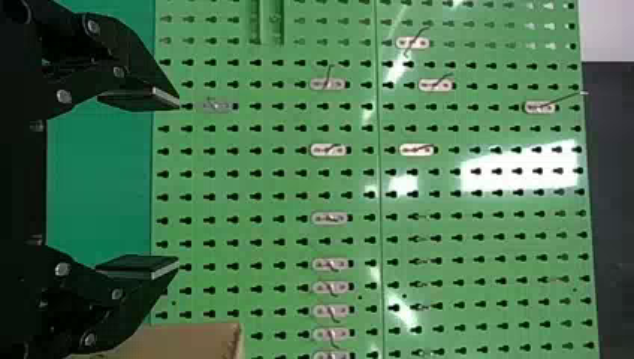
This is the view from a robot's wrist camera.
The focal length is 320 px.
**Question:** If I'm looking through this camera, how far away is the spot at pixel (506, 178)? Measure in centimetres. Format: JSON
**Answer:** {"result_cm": 80.6}

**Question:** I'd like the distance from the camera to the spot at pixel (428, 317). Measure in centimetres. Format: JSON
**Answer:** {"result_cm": 77.5}

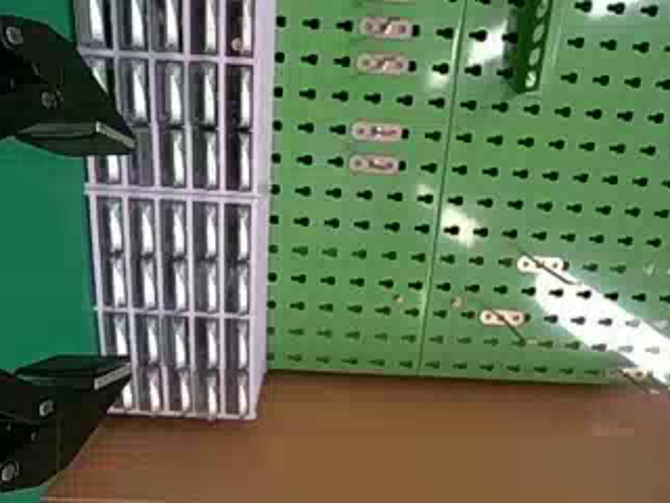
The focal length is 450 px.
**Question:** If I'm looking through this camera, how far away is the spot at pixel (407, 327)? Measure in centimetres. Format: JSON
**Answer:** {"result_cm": 88.1}

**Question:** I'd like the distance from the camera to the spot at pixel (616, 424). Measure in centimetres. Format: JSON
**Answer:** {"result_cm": 83.4}

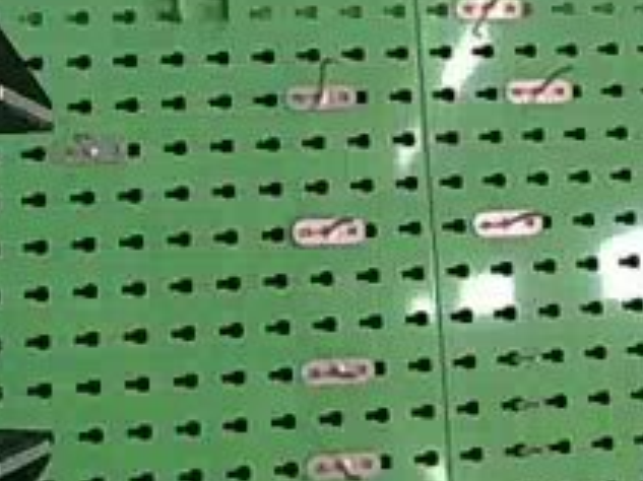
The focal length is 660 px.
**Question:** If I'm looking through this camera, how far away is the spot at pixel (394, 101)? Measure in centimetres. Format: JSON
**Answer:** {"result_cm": 83.0}

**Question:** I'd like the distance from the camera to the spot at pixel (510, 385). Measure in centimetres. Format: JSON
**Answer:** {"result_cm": 77.2}

